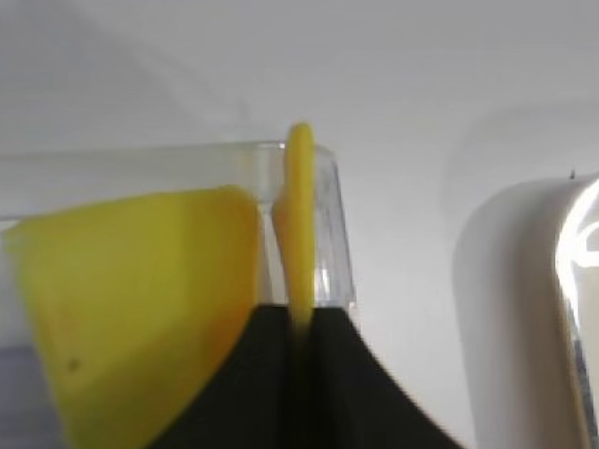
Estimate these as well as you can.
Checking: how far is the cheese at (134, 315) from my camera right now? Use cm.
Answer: The cheese at (134, 315) sits about 12 centimetres away.
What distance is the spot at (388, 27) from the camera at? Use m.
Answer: Somewhere near 0.21 metres.
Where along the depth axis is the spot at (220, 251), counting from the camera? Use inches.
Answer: 5 inches, roughly.
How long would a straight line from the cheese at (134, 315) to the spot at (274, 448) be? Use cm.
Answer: They're about 5 centimetres apart.
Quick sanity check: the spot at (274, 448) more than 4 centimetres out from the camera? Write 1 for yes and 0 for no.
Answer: 1
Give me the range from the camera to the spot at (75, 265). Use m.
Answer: Estimated at 0.12 metres.
